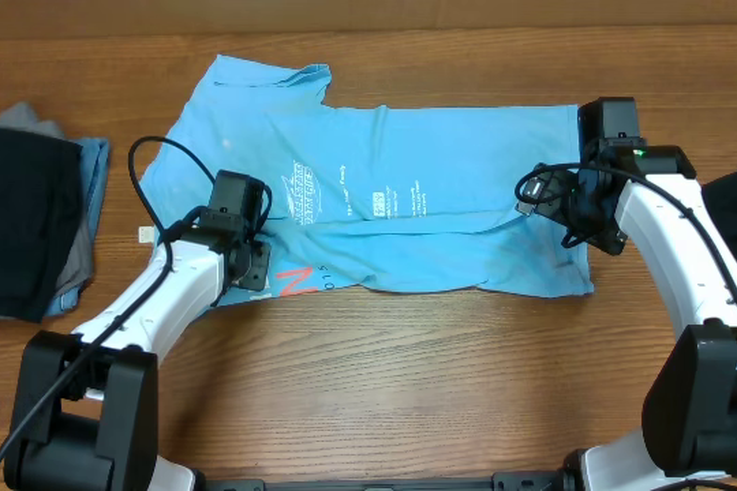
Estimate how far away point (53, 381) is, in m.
0.44
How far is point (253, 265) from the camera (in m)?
0.82
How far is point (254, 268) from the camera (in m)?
0.82
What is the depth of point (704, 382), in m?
0.43
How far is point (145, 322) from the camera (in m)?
0.49
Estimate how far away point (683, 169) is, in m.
0.58
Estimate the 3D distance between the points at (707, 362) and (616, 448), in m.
0.22
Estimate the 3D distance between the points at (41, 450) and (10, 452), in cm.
2.2
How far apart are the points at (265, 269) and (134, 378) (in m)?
0.39
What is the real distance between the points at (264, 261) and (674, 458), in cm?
52.3
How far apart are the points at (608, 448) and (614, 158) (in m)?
0.29
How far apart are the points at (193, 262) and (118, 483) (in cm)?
21.3
